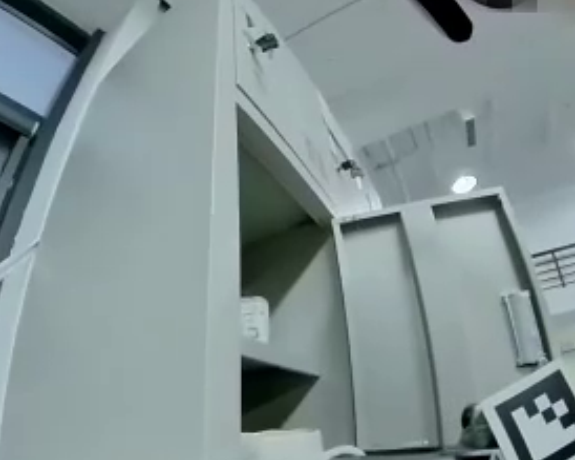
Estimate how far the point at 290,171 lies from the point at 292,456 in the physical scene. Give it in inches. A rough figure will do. ~13 inches.
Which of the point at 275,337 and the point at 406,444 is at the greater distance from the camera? The point at 275,337.
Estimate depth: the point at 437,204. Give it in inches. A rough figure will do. ~19 inches.
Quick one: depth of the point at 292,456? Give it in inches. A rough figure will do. ~8 inches.
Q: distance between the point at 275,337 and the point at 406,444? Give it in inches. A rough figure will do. ~9 inches.
